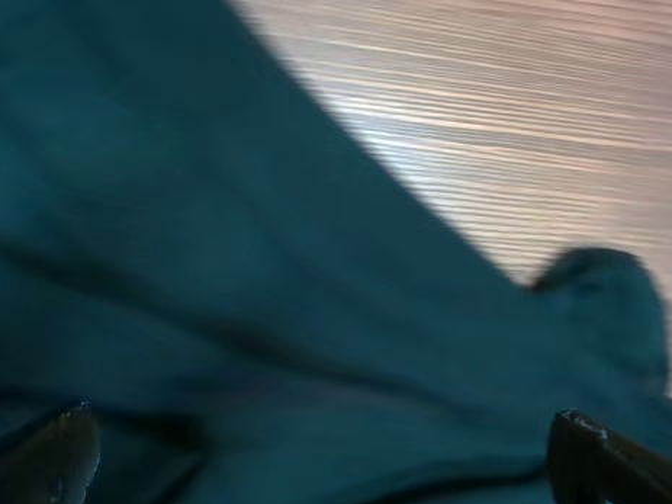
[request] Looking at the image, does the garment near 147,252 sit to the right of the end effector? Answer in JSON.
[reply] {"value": false}
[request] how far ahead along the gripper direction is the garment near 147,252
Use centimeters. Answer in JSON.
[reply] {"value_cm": 15.8}
